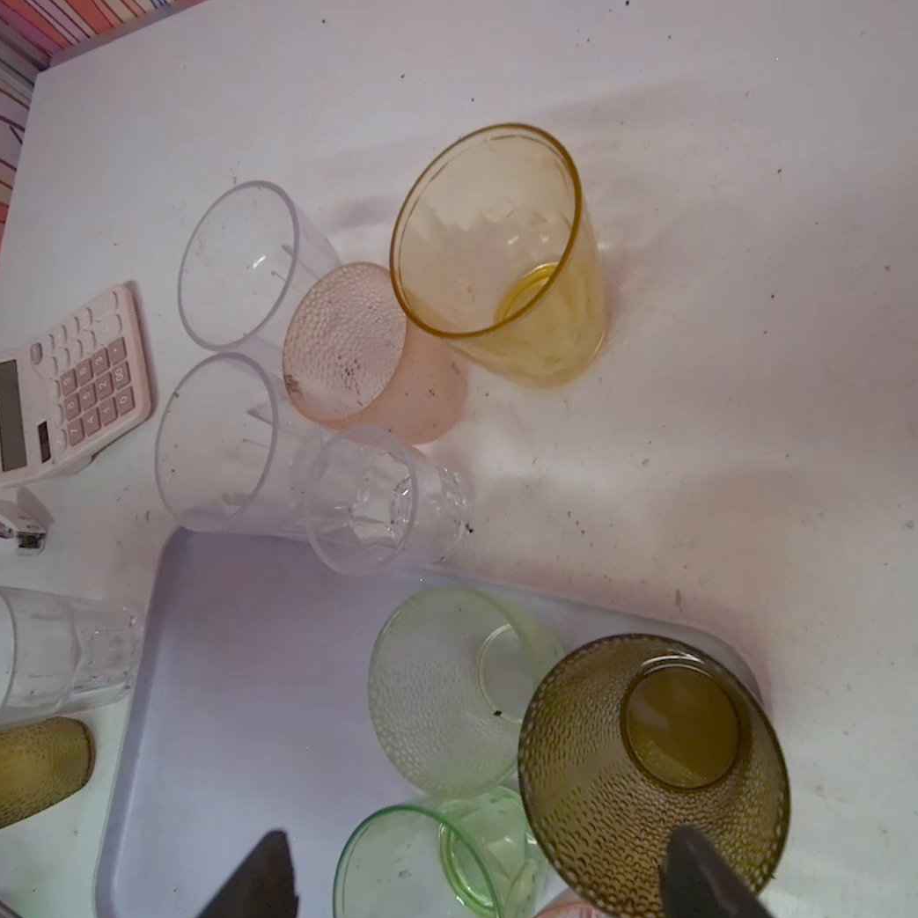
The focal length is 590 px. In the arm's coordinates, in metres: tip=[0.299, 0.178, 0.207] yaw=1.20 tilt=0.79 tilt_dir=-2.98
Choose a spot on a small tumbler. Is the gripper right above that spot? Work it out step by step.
Small tumbler: at (37, 653)
Where the gripper would land: (654, 729)
Offset right in the image ≈ -0.341 m
Offset up in the image ≈ 0.030 m
Image right, in the arm's axes = (cos(yaw), sin(yaw)) = (cos(1.20), sin(1.20)) = (0.362, 0.932)
Image up, in the arm's axes = (-sin(yaw), cos(yaw)) = (-0.932, 0.362)
Move = offset right * image right + offset up * image up = -0.341 * (0.362, 0.932) + 0.030 * (-0.932, 0.362) = (-0.151, -0.307) m
New position = tip + move = (0.299, 0.178) + (-0.151, -0.307) = (0.148, -0.129) m
Length of the move = sqrt((-0.151)^2 + (-0.307)^2) = 0.342 m
Lined up (within 0.02 m)? 0.342 >= 0.02, so no
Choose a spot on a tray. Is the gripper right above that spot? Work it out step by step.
Tray: at (253, 752)
Where the gripper would land: (654, 729)
Offset right in the image ≈ -0.240 m
Offset up in the image ≈ -0.026 m
Image right, in the arm's axes = (cos(yaw), sin(yaw)) = (cos(1.20), sin(1.20)) = (0.362, 0.932)
Image up, in the arm's axes = (-sin(yaw), cos(yaw)) = (-0.932, 0.362)
Move = offset right * image right + offset up * image up = -0.240 * (0.362, 0.932) + (-0.026) * (-0.932, 0.362) = (-0.063, -0.233) m
New position = tip + move = (0.299, 0.178) + (-0.063, -0.233) = (0.236, -0.055) m
Length of the move = sqrt((-0.063)^2 + (-0.233)^2) = 0.241 m
Lined up (within 0.02 m)? 0.241 >= 0.02, so no
